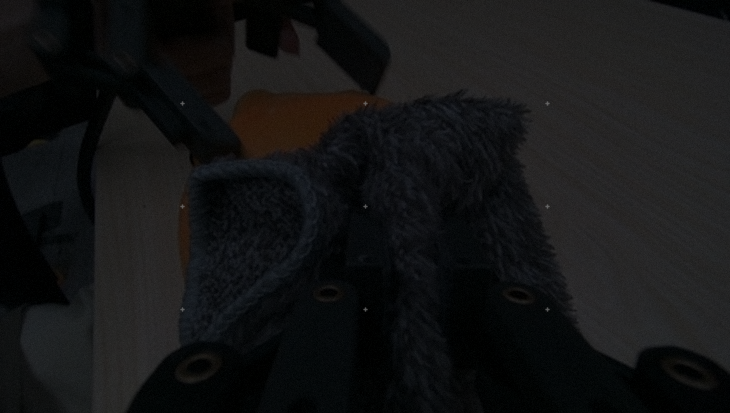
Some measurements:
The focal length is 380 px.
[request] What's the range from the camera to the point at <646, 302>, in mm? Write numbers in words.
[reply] One hundred eighty millimetres
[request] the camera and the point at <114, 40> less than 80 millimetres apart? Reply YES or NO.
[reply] NO
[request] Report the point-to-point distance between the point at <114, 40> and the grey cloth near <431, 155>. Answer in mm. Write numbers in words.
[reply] One hundred eighteen millimetres
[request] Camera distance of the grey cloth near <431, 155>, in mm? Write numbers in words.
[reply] Ninety millimetres
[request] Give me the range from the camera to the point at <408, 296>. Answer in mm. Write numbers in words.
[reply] Seventy-seven millimetres
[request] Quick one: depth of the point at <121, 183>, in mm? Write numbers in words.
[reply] Two hundred seventy-six millimetres
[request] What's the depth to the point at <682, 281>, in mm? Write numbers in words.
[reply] One hundred eighty-six millimetres
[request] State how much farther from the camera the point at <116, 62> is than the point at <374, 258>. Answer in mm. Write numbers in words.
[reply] Fifty-two millimetres
